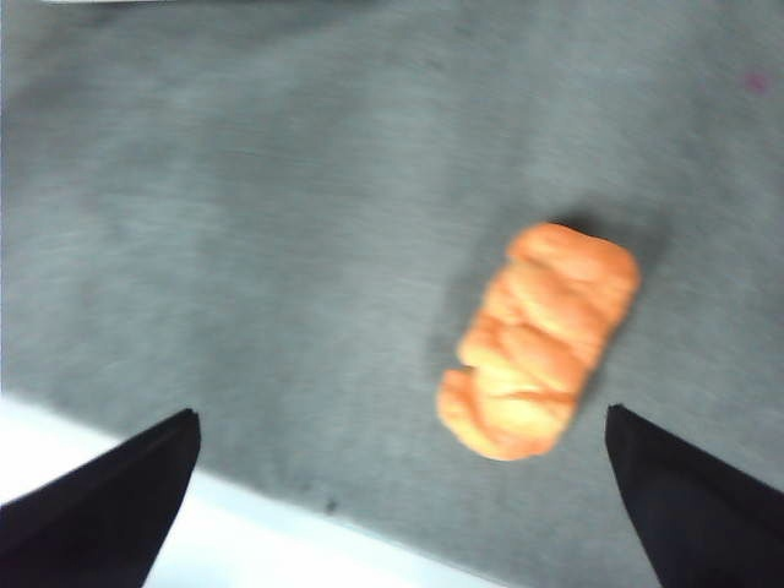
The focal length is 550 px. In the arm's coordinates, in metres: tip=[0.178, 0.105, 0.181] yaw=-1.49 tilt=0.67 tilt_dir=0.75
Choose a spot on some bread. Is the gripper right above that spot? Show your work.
Bread: at (539, 341)
Where the gripper would land: (527, 399)
Gap right in the image ≈ 0.005 m
Gap up in the image ≈ 0.024 m
Image right, in the arm's axes = (cos(yaw), sin(yaw)) = (cos(-1.49), sin(-1.49)) = (0.081, -0.997)
Image up, in the arm's axes = (-sin(yaw), cos(yaw)) = (0.997, 0.081)
Move = gap right · image right + gap up · image up = 0.005 · (0.081, -0.997) + 0.024 · (0.997, 0.081) = (0.024, -0.003) m
New position = tip + move = (0.178, 0.105) + (0.024, -0.003) = (0.202, 0.102) m
Length of the move = √(0.024² + (-0.003)²) = 0.024 m
Lined up (within 0.02 m)? 0.024 ≥ 0.02, so no
